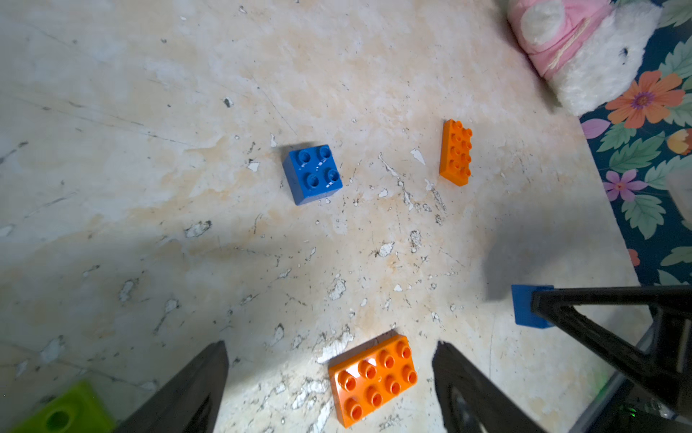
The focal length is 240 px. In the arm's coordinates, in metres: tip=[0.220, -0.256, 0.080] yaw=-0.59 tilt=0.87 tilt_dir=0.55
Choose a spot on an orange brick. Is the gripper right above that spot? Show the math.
Orange brick: at (371, 377)
Where the gripper would land: (286, 332)
Offset right in the picture ≈ 0.056 m
Offset up in the picture ≈ -0.028 m
Picture right, in the arm's axes = (cos(yaw), sin(yaw)) = (cos(-0.59), sin(-0.59)) = (0.831, -0.556)
Picture up, in the arm's axes = (-sin(yaw), cos(yaw)) = (0.556, 0.831)
Move = offset right * picture right + offset up * picture up = 0.056 * (0.831, -0.556) + (-0.028) * (0.556, 0.831) = (0.031, -0.054) m
Goal = tip + move = (0.220, -0.256) + (0.031, -0.054) = (0.251, -0.310) m
Length of the move = sqrt(0.031^2 + (-0.054)^2) = 0.062 m
Lined up (within 0.02 m)? 0.062 >= 0.02, so no
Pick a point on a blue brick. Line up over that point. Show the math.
Blue brick: at (313, 176)
Where the gripper would land: (286, 332)
Offset right in the picture ≈ 0.006 m
Offset up in the picture ≈ 0.093 m
Picture right, in the arm's axes = (cos(yaw), sin(yaw)) = (cos(-0.59), sin(-0.59)) = (0.831, -0.556)
Picture up, in the arm's axes = (-sin(yaw), cos(yaw)) = (0.556, 0.831)
Move = offset right * picture right + offset up * picture up = 0.006 * (0.831, -0.556) + 0.093 * (0.556, 0.831) = (0.057, 0.074) m
Goal = tip + move = (0.220, -0.256) + (0.057, 0.074) = (0.277, -0.182) m
Length of the move = sqrt(0.057^2 + 0.074^2) = 0.093 m
Lined up before moving (within 0.02 m)? 0.093 >= 0.02, so no
